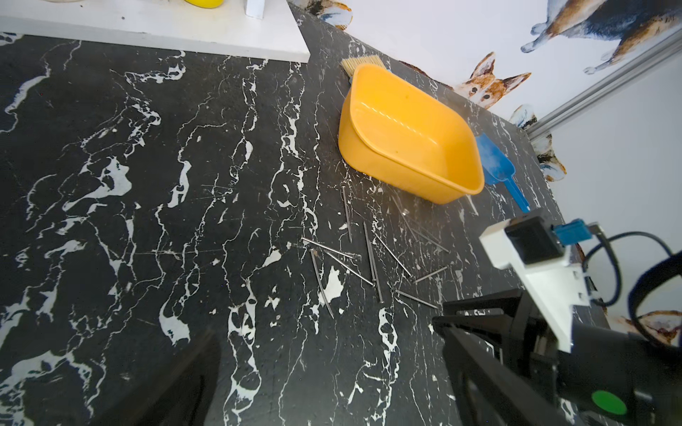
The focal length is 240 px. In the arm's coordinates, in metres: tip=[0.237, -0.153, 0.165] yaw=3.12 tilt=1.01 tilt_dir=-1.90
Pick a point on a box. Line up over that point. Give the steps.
Box: pixel (368, 158)
Spot straight below the gripper: (260, 339)
Error right in the picture: about 0.104 m
Error up in the picture: about 0.196 m
Picture right, in the arm's axes = (cos(yaw), sin(yaw)) = (cos(3.12), sin(3.12)) = (-1.000, 0.022)
Picture up, in the arm's axes = (-sin(yaw), cos(yaw)) = (-0.022, -1.000)
Move = error right * picture right + error up * picture up = 0.104 * (-1.000, 0.022) + 0.196 * (-0.022, -1.000) = (-0.108, -0.194) m
Target = tip + move = (0.237, -0.153) + (-0.108, -0.194) = (0.129, -0.347) m
Length of the move = sqrt((-0.108)^2 + (-0.194)^2) = 0.222 m
Lined up already (within 0.02 m)? 0.222 >= 0.02, so no
